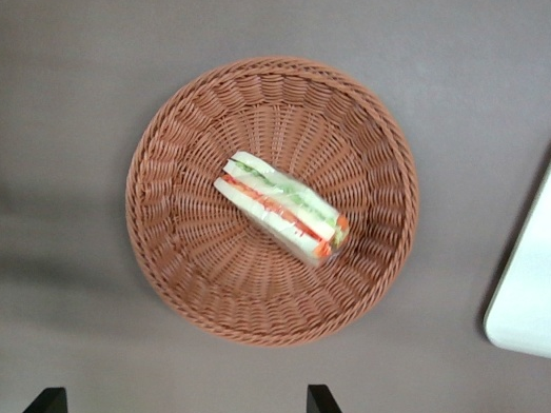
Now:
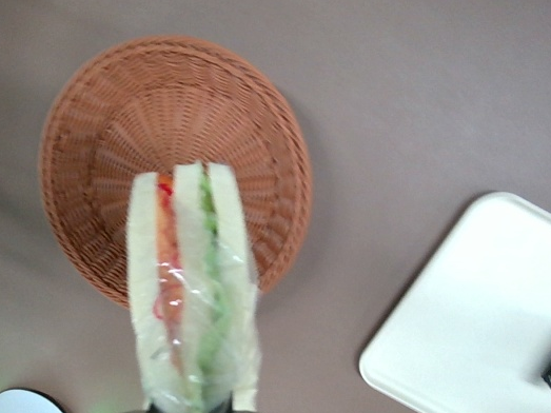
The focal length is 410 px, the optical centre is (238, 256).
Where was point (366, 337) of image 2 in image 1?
[483, 301]
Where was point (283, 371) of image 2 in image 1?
[409, 359]
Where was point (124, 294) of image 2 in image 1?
[244, 331]
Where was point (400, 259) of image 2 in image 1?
[500, 215]
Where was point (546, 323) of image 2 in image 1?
out of view
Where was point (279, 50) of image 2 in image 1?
[339, 47]
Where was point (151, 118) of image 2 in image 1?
[225, 148]
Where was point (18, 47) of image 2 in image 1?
[66, 117]
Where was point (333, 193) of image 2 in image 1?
[421, 171]
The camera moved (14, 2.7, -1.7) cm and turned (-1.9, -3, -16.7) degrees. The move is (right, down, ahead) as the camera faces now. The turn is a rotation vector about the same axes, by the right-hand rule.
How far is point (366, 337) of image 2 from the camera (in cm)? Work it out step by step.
In image 1: (483, 301)
Lens distortion: small
With the camera's turn undone = (483, 301) rotated by (1.9, 3, 16.7) degrees = (489, 362)
Parallax in x = 489 - 366 = 123 px
Pixels from centre = 489 - 238 = 251 px
Depth = (focal length · move right - pixels from centre · move ahead) / parallax = (410 · 14 - 251 · (-1.7)) / 123 = (5740 - (-426.7)) / 123 = 6166.7 / 123 = 50.1 cm
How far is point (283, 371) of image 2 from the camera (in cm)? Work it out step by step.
In image 1: (409, 359)
Lens distortion: small
With the camera's turn undone = (409, 359) rotated by (1.9, 3, 16.7) degrees = (397, 395)
Parallax in x = 397 - 283 = 114 px
Pixels from centre = 397 - 238 = 159 px
Depth = (focal length · move right - pixels from centre · move ahead) / parallax = (410 · 14 - 159 · (-1.7)) / 114 = (5740 - (-270.3)) / 114 = 6010.3 / 114 = 52.7 cm
